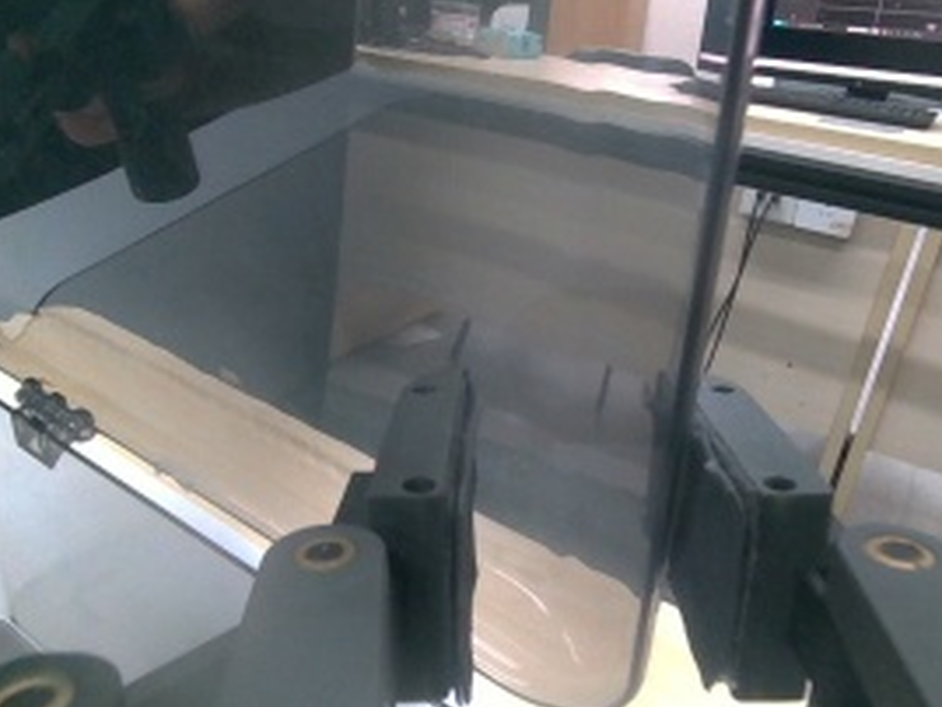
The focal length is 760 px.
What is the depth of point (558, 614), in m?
0.120
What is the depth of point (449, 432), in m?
0.087
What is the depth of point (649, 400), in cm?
9.0
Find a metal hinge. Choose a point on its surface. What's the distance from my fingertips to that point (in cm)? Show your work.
Where the fingertips would meet: pixel (562, 427), depth ≈ 11.2 cm
Metal hinge: pixel (54, 425), depth ≈ 19.5 cm
Forward = object depth - fingertip depth = 19.5 - 11.2 = 8.3 cm
Right of the fingertips ≈ -12.5 cm
Down from the fingertips ≈ 0.4 cm
Total distance = √(forward² + right² + down²) = √(8.3² + (-12.5)² + 0.4²) = 15.0 cm
